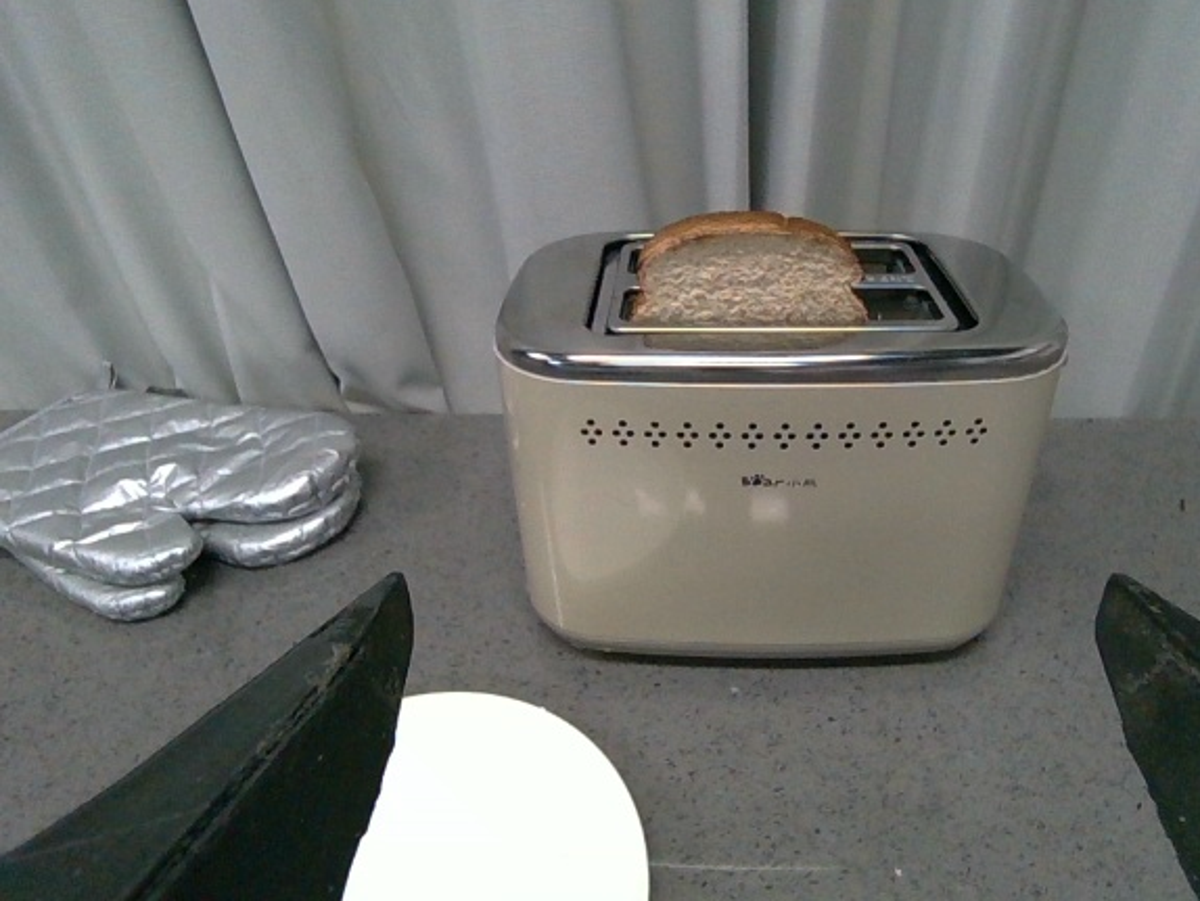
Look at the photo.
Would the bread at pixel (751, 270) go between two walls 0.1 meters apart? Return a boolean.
True
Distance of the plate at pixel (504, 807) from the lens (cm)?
36.1 centimeters.
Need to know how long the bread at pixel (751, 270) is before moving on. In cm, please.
9.5 centimeters.
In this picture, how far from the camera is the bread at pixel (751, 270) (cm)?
34.8 centimeters.
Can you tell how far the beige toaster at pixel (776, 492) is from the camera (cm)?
36.4 centimeters.
